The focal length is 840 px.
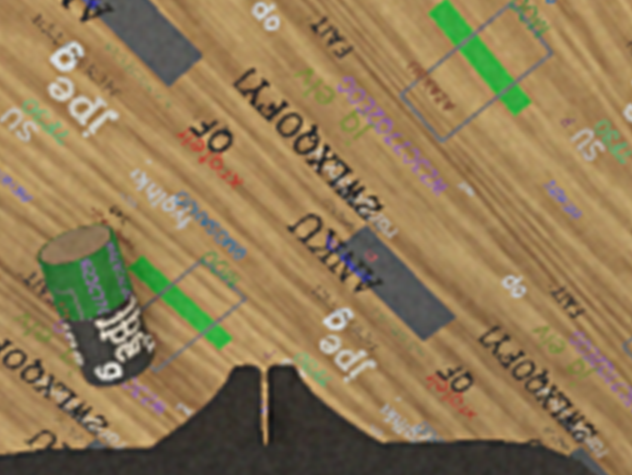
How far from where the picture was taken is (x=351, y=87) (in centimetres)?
34.2

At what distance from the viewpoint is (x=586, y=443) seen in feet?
1.448

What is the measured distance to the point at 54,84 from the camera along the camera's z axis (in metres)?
0.329

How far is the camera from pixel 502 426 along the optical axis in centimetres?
43.1

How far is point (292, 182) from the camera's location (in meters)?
0.359

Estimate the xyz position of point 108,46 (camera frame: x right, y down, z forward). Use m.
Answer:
(-0.082, -0.076, 0.324)

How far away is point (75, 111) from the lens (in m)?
0.335

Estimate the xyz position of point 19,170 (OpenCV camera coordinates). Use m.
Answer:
(-0.124, -0.028, 0.344)

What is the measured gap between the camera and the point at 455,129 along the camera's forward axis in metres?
0.355

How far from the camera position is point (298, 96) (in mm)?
341
